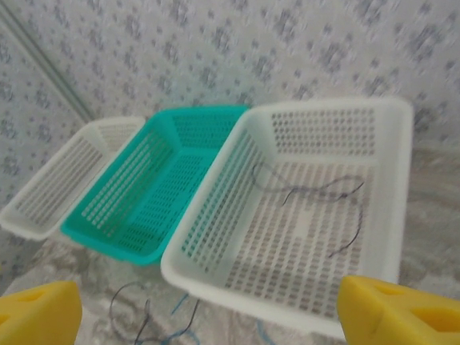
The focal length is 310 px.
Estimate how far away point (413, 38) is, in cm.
41.0
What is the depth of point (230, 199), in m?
0.507
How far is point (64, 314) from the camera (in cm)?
8.5
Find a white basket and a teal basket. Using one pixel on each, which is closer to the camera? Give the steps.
White basket: at (246, 252), depth: about 48.1 cm
Teal basket: at (126, 218), depth: about 65.7 cm
Compare the depths: 48.1 < 65.7
Closer: white basket
